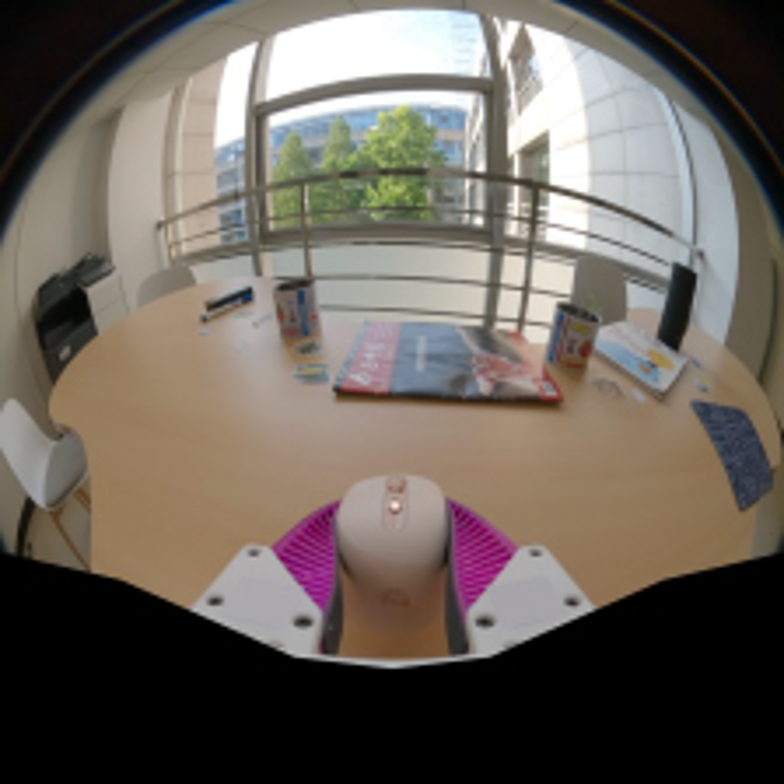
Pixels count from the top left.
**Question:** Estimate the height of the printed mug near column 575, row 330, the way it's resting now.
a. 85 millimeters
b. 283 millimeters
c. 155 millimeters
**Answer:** a

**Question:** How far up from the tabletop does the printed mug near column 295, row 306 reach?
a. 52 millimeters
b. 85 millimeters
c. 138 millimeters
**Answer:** b

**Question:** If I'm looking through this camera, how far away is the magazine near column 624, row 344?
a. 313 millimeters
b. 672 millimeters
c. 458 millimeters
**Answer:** c

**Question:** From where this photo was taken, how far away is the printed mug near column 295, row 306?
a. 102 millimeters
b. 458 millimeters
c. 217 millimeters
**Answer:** b

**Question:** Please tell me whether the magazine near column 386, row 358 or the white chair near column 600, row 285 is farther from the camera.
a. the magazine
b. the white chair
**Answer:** b

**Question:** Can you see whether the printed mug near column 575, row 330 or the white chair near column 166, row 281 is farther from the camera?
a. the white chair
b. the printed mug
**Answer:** a

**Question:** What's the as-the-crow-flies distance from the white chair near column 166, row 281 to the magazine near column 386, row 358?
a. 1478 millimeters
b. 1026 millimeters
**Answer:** a

